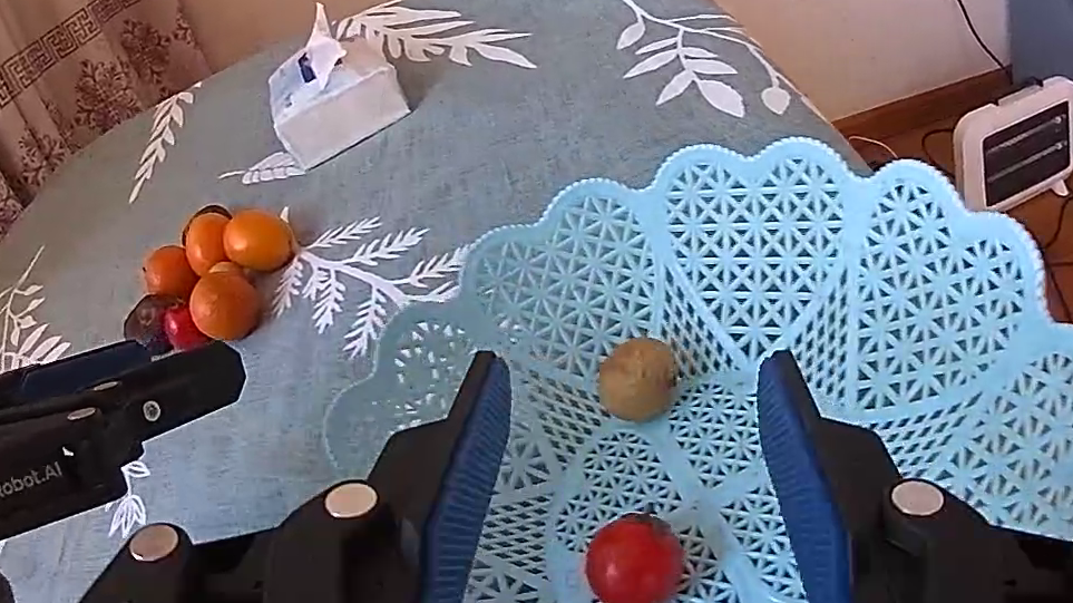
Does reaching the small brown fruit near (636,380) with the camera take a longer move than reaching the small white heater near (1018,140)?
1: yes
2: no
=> 2
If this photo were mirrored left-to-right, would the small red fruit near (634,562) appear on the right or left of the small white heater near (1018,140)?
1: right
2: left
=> 1
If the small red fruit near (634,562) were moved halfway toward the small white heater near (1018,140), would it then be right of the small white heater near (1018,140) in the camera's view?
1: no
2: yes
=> 1
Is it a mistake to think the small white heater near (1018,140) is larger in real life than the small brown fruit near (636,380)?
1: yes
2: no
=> 2
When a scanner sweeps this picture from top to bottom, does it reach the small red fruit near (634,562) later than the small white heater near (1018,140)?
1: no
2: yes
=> 2
